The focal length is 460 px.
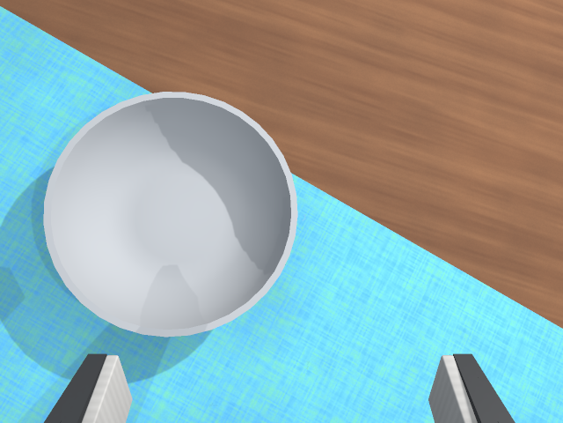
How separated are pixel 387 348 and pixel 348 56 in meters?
0.16

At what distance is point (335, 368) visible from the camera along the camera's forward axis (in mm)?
232

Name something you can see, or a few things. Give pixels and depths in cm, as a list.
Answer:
- bowl (170, 214): 23.1 cm

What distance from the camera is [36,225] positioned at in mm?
226

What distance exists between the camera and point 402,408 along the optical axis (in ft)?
0.77

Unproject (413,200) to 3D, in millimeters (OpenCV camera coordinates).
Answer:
(73, -6, 255)

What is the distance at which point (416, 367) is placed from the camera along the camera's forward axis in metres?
0.24

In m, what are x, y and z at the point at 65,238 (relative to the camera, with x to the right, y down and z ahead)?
(-0.095, 0.012, 0.204)

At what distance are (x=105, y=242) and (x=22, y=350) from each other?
0.203 ft

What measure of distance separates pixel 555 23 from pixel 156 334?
0.969 ft

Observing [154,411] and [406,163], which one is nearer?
[154,411]

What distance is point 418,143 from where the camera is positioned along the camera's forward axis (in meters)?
0.26

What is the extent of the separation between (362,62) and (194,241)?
0.14m

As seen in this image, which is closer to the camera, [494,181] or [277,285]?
[277,285]

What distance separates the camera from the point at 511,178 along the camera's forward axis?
26.5cm

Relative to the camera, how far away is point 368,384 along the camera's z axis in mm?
233

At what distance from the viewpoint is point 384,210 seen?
25.2 centimetres
